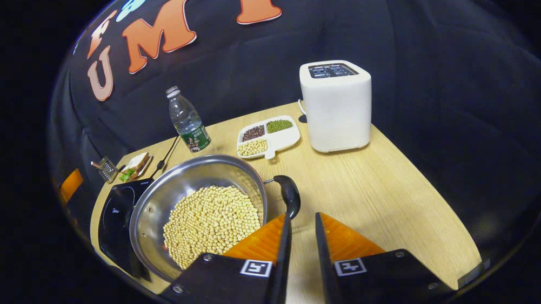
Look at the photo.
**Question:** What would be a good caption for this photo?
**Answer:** A robot gripper reaches over a table with a metal pan of pale beans, a divided dish and a white appliance.

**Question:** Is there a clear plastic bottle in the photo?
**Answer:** Yes, a clear bottle with a green label is standing on the table.

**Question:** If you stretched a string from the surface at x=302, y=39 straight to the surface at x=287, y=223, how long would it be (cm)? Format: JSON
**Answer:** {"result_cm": 64.3}

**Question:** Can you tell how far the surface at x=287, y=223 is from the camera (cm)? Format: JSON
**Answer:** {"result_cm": 12.6}

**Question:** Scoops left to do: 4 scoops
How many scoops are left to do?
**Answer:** 4 scoops

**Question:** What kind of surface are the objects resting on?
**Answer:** They are on a light wood-coloured table with dark fabric behind it.

